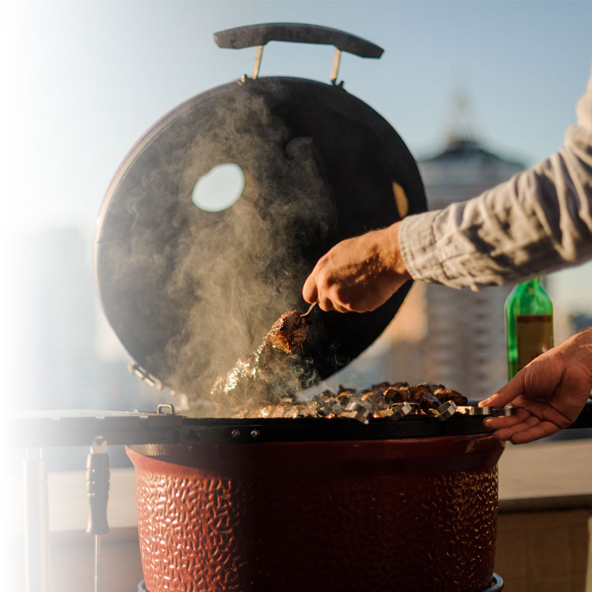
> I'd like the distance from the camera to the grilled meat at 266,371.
1.35 m.
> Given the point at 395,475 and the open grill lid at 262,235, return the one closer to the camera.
The point at 395,475.
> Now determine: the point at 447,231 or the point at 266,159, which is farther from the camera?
The point at 266,159.
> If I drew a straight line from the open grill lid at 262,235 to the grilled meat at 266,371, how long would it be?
0.22 m.
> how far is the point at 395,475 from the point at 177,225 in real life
0.51 m.
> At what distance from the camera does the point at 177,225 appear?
1.41 m.
